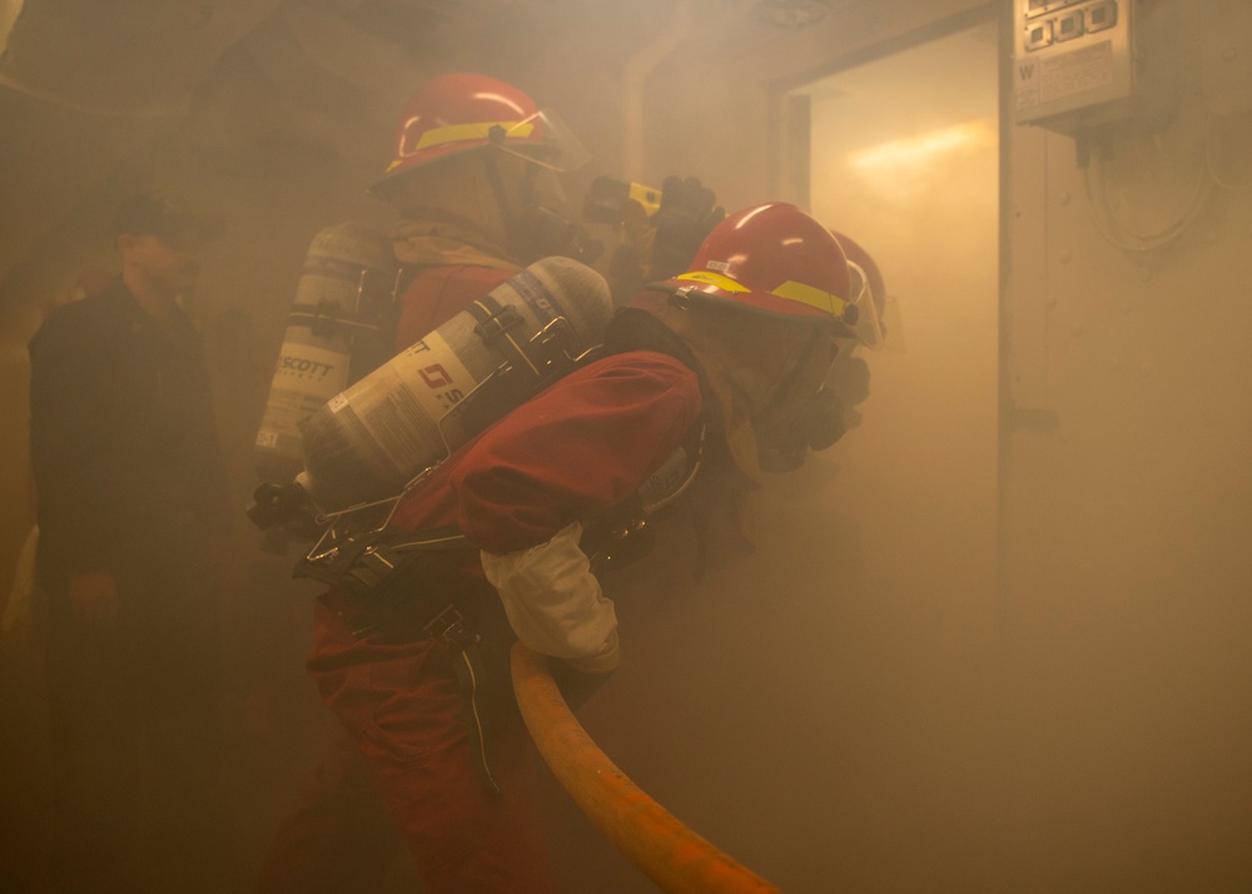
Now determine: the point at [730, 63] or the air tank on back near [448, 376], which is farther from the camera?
the point at [730, 63]
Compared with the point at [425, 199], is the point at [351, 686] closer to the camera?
yes
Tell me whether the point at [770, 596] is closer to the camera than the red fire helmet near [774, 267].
no
